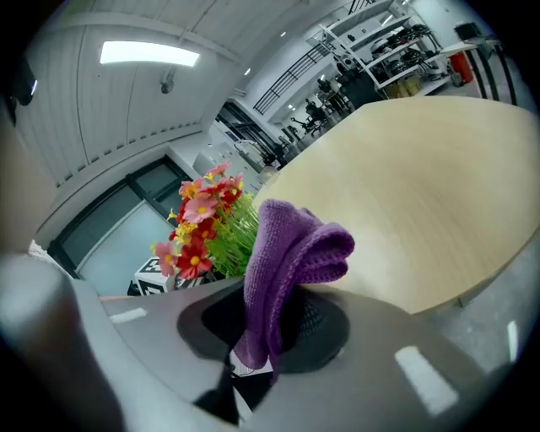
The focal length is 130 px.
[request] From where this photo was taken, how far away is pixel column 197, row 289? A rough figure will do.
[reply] 70 millimetres
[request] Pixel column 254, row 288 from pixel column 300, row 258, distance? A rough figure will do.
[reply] 36 millimetres
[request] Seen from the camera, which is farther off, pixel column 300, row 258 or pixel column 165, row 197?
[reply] pixel column 165, row 197
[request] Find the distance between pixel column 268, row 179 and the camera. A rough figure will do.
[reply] 852 millimetres
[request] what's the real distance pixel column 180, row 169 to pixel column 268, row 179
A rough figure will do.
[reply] 2544 millimetres
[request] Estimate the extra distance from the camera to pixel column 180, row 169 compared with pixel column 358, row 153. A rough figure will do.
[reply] 2095 millimetres
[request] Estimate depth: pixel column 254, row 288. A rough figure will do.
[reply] 75 millimetres
